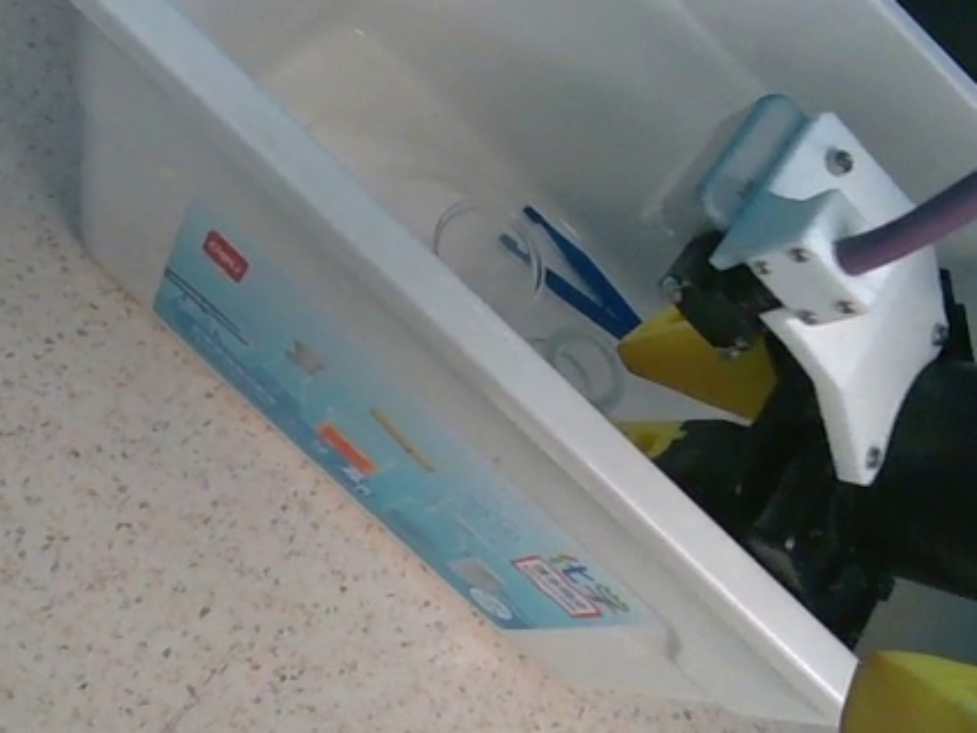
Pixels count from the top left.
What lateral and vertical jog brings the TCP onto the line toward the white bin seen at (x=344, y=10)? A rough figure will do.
Left by 3 cm and up by 3 cm

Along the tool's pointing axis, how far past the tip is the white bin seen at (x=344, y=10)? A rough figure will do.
39 cm

